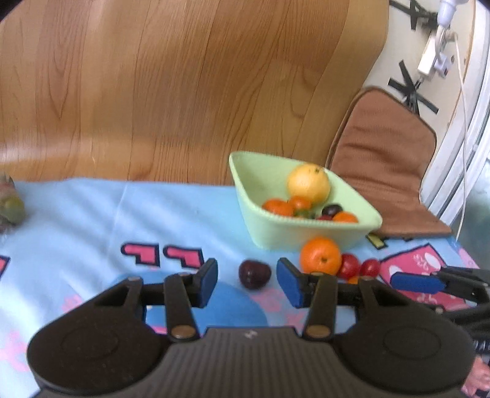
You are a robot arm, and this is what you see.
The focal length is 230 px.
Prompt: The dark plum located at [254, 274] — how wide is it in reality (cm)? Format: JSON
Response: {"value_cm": 2.7}

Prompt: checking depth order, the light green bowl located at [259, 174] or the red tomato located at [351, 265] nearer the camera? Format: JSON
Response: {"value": "red tomato"}

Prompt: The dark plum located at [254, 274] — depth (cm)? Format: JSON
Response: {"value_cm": 17.9}

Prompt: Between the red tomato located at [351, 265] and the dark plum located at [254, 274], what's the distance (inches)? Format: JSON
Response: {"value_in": 4.0}

